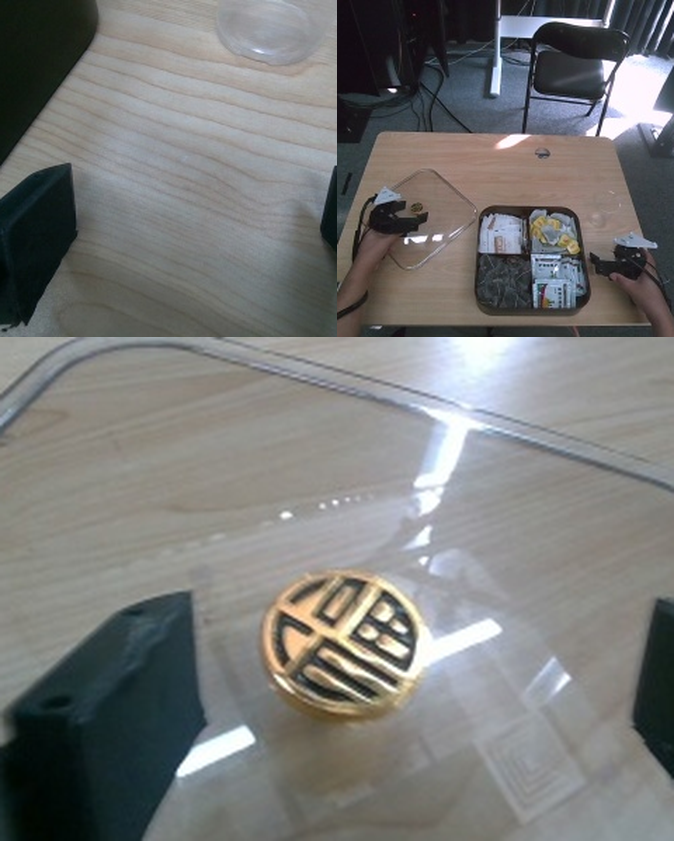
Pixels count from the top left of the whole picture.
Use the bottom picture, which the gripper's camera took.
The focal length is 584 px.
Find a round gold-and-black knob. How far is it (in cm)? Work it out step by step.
Position in the image: (342, 644)
Opposite edges: (261, 634), (424, 654)
Size in the image = √((424 − 261)² + (654 − 634)²) = 164 px
Actual size ≈ 3.2 cm
Distance = focal length × actual size / size in the image = 584 × 3.2 / 164 = 11.4 cm
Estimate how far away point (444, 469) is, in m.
0.194
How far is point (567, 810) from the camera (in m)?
0.136
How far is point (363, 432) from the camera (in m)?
0.198
